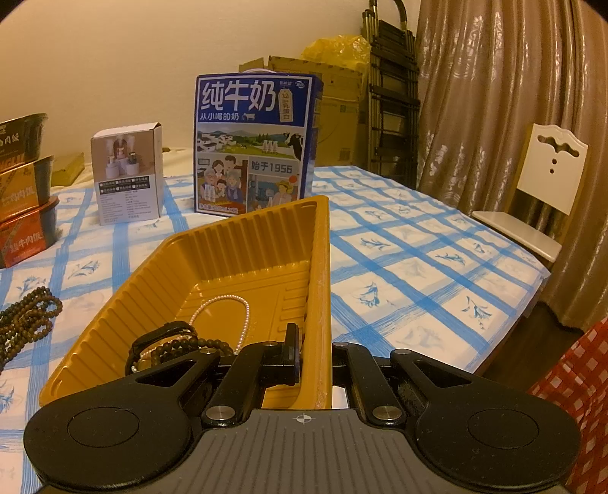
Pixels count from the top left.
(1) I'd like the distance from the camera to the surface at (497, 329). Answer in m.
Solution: About 0.31m from the camera.
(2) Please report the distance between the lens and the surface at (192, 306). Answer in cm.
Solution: It's about 30cm away.
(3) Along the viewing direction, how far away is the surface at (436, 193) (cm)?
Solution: Roughly 171cm.
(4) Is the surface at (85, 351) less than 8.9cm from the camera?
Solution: No
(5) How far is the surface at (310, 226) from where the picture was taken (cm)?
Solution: Approximately 30cm.
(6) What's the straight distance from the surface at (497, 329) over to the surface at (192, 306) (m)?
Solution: Around 0.39m, point to point.
